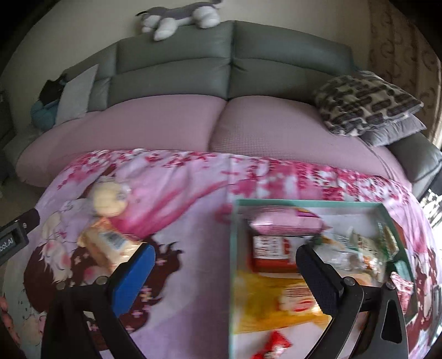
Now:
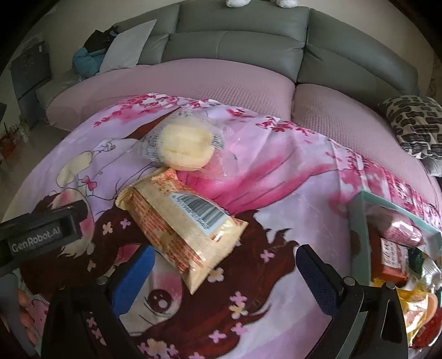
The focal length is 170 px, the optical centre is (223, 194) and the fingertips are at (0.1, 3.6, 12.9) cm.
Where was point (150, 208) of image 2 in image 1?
[93, 243]
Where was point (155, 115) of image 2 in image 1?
[96, 174]
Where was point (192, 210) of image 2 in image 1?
[110, 240]
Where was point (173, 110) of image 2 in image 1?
[107, 167]
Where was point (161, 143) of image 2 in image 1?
[93, 203]
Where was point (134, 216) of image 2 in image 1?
[89, 250]
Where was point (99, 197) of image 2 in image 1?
[69, 241]
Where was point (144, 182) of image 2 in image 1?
[89, 228]
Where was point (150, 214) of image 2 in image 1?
[94, 247]
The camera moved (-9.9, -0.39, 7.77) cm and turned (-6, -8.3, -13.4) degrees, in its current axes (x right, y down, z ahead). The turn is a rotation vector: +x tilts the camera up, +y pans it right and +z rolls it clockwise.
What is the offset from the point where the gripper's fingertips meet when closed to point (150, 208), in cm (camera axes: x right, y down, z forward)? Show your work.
Same point in image 1: (93, 243)
Lens distortion: too large to triangulate
Depth: about 11.6 cm
Right of the camera: about -5.4 cm
Down from the camera: about 1.0 cm
From the fingertips = (right, down, depth) - fingertips = (-5.4, 1.0, 11.6) - (0.1, 3.6, 12.9) = (-5.5, -2.6, -1.3) cm
Between the fingers? no
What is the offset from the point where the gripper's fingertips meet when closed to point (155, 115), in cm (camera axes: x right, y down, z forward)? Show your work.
Same point in image 1: (96, 174)
Lens distortion: too large to triangulate
Depth: about 24.0 cm
Right of the camera: about -11.1 cm
Down from the camera: about -13.0 cm
From the fingertips = (right, down, depth) - fingertips = (-11.1, -13.0, 24.0) - (0.1, 3.6, 12.9) = (-11.2, -16.6, 11.1) cm
Between the fingers? no
